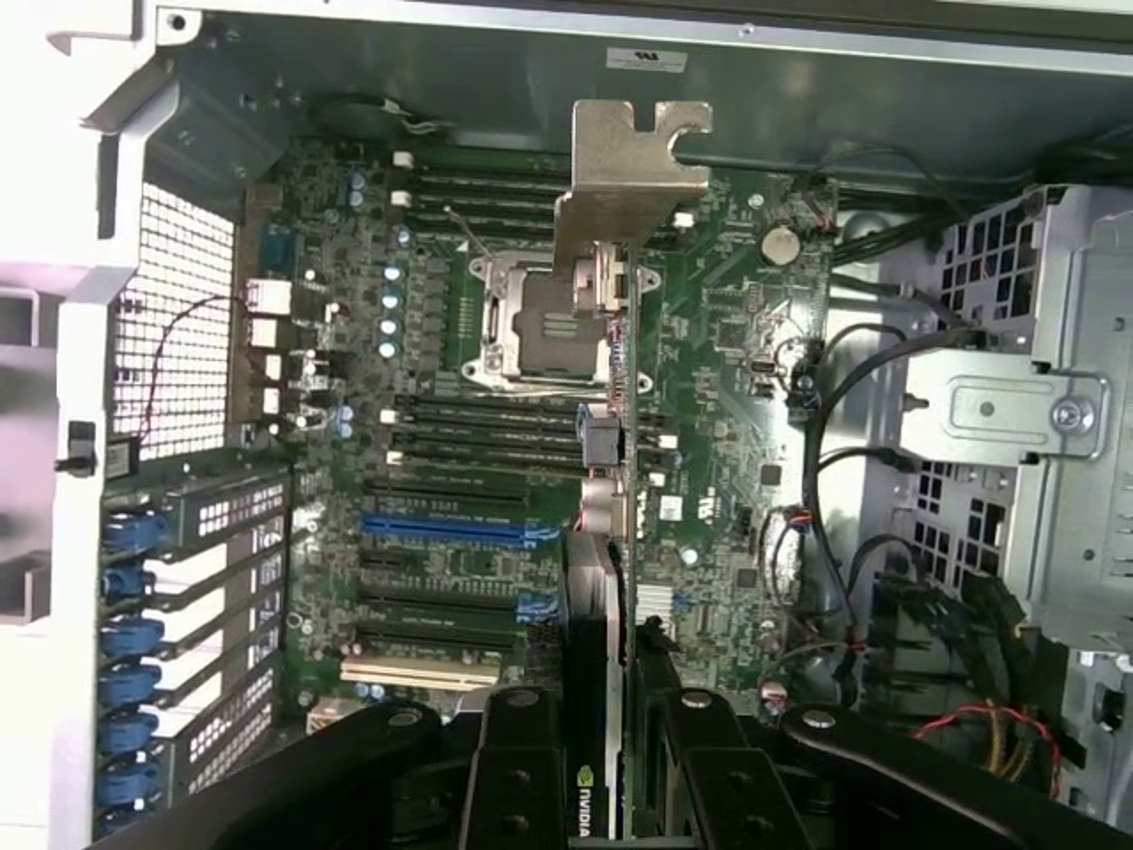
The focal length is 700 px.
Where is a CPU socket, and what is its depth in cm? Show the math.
Position in the image: (540, 349)
Edge pixels: (534, 394), (544, 255)
Span in the image = √((544 - 534)² + (394 - 255)²) = 139 px
Real span ≈ 7.5 cm
Depth = focal length · real span / span in the image = 700 · 7.5 / 139 = 37.8 cm
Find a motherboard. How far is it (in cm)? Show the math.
Position in the image: (443, 417)
Edge pixels: (271, 422), (801, 441)
Span in the image = √((801 - 271)² + (441 - 422)²) = 530 px
Real span ≈ 29.0 cm
Depth = focal length · real span / span in the image = 700 · 29.0 / 530 = 38.3 cm
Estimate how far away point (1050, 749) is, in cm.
29.8
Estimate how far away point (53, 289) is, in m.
0.40
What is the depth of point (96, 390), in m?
0.23
